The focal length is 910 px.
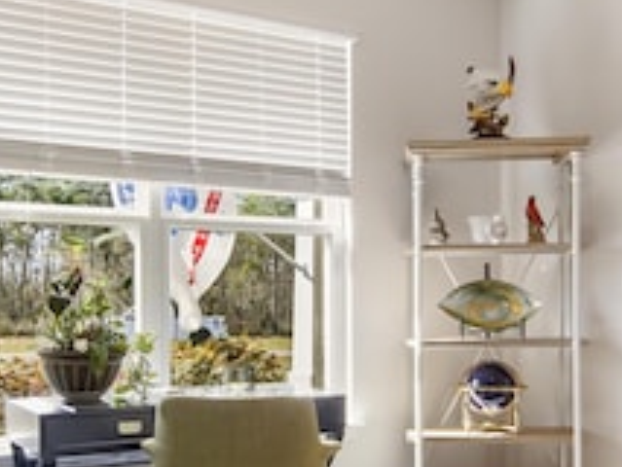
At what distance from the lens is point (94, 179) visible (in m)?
3.51

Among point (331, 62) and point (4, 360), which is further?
point (331, 62)

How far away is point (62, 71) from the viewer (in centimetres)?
346

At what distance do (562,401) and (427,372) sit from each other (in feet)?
2.06

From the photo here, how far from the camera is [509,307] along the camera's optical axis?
12.8 ft

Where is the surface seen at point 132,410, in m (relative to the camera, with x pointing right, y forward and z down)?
(-0.62, 3.11, 0.61)

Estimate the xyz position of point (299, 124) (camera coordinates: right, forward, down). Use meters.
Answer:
(-0.05, 4.03, -0.47)

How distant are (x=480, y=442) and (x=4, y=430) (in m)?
2.10

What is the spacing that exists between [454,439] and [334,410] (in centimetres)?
64

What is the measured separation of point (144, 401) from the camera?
3.25m

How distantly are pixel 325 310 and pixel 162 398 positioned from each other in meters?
1.16

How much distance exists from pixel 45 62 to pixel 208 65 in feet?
2.24

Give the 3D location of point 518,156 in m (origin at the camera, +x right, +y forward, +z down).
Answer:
(0.90, 4.02, -0.33)

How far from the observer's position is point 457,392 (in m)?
4.27

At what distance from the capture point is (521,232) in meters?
4.41

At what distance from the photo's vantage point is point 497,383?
3.93 metres

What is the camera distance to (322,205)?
4161 mm

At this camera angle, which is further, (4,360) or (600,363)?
(600,363)

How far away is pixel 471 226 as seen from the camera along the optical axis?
165 inches

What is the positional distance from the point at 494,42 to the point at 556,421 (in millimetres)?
1873

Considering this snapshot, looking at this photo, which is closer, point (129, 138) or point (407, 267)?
point (129, 138)
